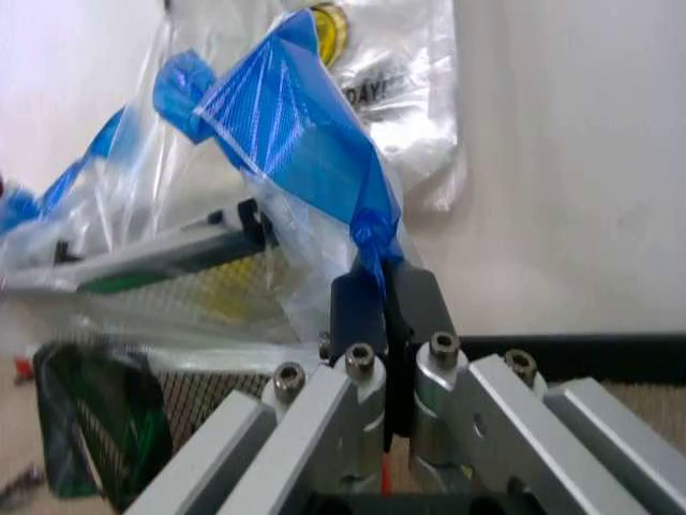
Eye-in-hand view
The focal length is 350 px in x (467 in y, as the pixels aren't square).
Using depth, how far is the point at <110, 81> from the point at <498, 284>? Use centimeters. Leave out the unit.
65
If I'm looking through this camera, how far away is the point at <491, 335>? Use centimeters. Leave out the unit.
46
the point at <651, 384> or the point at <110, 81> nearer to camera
point at <651, 384>
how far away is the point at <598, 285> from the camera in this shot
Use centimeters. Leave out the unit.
40
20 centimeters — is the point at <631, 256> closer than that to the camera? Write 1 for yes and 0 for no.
0
